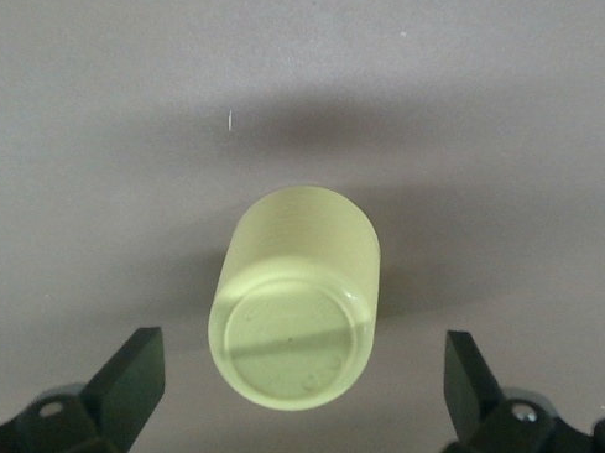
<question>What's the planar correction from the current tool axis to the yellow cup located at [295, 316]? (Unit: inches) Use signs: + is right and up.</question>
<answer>(-0.2, 0.5)</answer>
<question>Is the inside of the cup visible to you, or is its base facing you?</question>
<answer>Its base is facing you</answer>
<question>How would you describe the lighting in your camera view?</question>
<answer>The lighting is dim and soft, with blurry shadows on the grey surface.</answer>
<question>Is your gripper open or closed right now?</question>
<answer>Open</answer>
